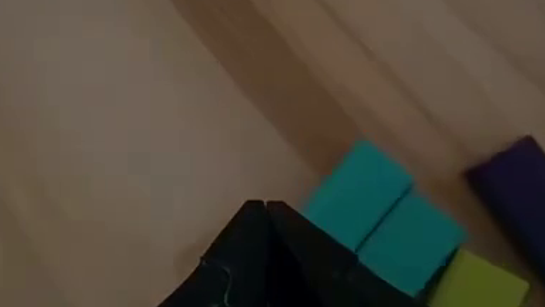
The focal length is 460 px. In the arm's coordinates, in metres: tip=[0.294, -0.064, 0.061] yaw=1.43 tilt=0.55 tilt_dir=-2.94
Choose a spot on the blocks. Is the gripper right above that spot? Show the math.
Blocks: pixel (389, 228)
Spot straight below the gripper: (287, 213)
Gap right in the image ≈ 0.036 m
Gap up in the image ≈ -0.004 m
Image right, in the arm's axes = (cos(yaw), sin(yaw)) = (cos(1.43), sin(1.43)) = (0.140, 0.990)
Image up, in the arm's axes = (-sin(yaw), cos(yaw)) = (-0.990, 0.140)
Move = gap right × image right + gap up × image up = 0.036 × (0.140, 0.990) + (-0.004) × (-0.990, 0.140) = (0.009, 0.035) m
New position = tip + move = (0.294, -0.064) + (0.009, 0.035) = (0.303, -0.029) m
Length of the move = √(0.009² + 0.035²) = 0.036 m
Lined up (within 0.02 m)? 0.036 ≥ 0.02, so no
